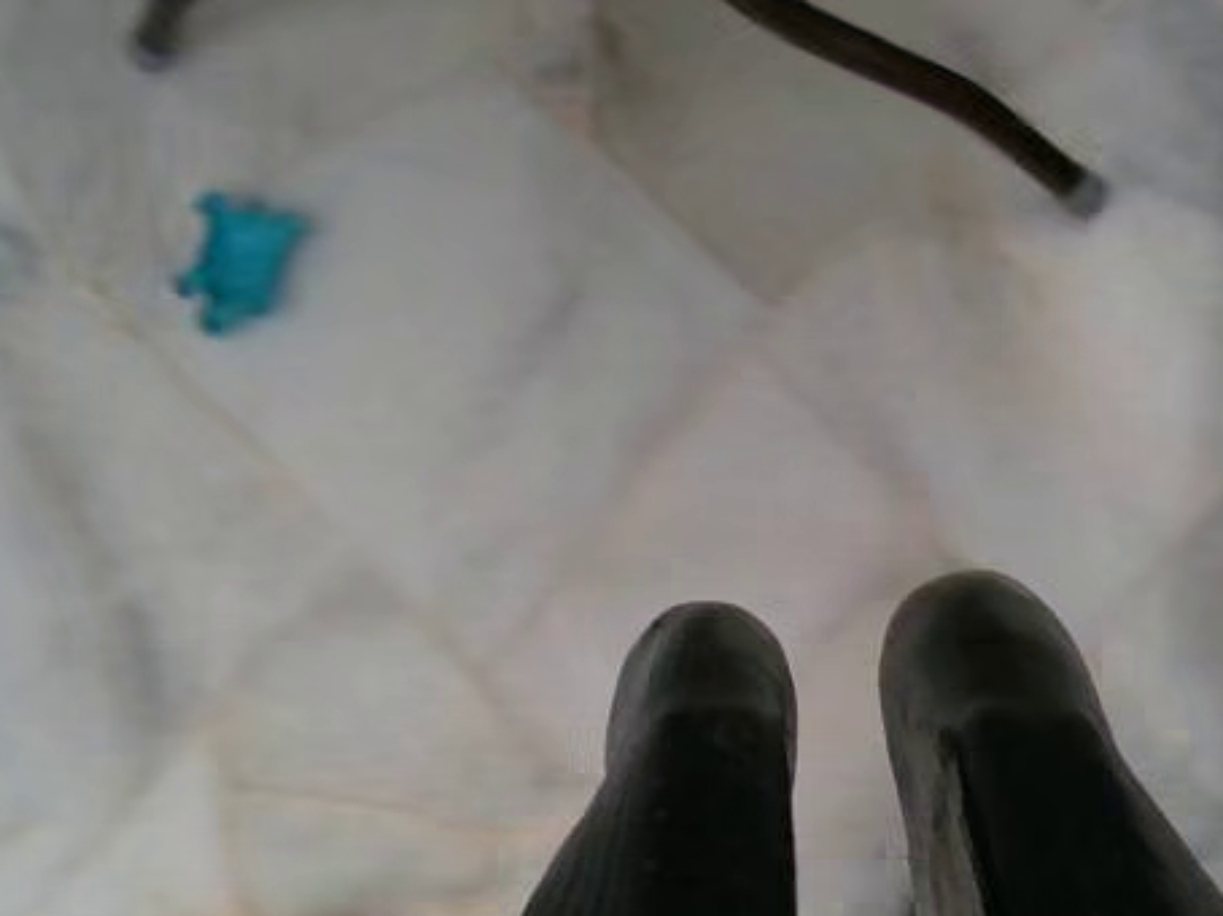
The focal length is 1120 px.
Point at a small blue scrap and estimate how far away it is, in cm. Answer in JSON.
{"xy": [241, 254], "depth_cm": 75.5}
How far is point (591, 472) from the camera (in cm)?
70.0
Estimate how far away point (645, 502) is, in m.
0.694
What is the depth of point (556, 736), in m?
0.682
